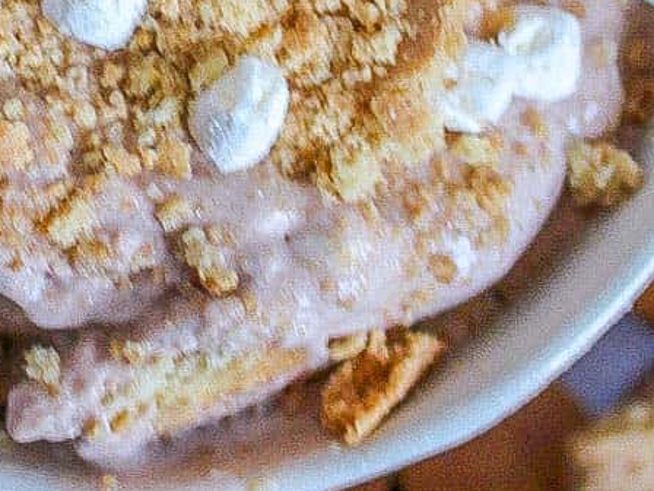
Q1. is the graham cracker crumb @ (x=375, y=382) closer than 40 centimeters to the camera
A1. Yep.

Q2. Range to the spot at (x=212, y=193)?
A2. 18.6 centimeters.

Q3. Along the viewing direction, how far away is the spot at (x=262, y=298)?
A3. 18.7 centimeters.

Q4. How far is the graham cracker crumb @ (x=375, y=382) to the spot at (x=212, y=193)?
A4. 2.2 centimeters.

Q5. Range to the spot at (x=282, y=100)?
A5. 18.3 centimeters.

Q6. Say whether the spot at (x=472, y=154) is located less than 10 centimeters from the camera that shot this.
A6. Nope.

